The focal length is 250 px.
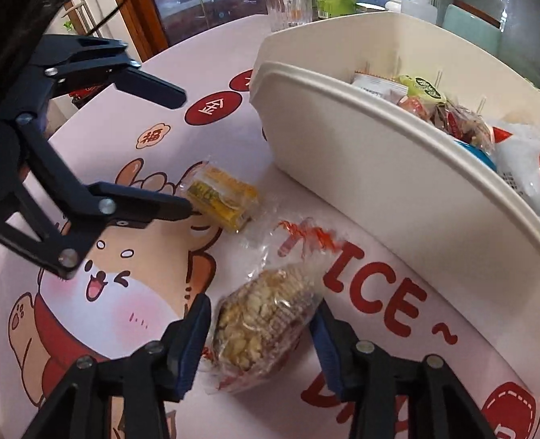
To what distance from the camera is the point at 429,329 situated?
0.356 feet

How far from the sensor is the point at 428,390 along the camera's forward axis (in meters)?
0.050

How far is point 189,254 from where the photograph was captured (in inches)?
5.84

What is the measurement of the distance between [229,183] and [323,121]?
7.3 cm

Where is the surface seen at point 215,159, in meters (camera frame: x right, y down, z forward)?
(-0.043, -0.047, 0.188)

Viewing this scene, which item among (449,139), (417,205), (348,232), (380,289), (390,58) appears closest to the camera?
(449,139)

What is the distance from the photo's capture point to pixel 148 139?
21.9 cm

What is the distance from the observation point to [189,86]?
0.880 feet

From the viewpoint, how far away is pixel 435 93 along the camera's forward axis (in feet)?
0.628

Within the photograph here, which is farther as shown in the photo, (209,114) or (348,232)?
(209,114)

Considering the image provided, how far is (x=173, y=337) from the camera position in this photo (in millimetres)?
80

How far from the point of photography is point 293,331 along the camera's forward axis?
0.310ft

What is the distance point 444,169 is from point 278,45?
116mm

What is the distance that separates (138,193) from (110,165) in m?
0.156

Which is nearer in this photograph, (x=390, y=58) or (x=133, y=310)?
(x=133, y=310)

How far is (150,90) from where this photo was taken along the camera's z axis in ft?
0.449

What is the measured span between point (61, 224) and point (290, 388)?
244mm

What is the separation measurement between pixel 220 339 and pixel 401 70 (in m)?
0.330

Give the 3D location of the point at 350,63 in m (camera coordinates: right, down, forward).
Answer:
(0.072, -0.138, 0.178)

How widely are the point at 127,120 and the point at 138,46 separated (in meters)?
1.005

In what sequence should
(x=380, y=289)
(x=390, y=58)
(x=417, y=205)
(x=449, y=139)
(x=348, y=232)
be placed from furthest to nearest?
(x=390, y=58) → (x=348, y=232) → (x=380, y=289) → (x=417, y=205) → (x=449, y=139)

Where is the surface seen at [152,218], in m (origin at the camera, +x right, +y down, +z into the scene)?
(-0.056, -0.001, 0.108)

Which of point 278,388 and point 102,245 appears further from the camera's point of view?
point 102,245
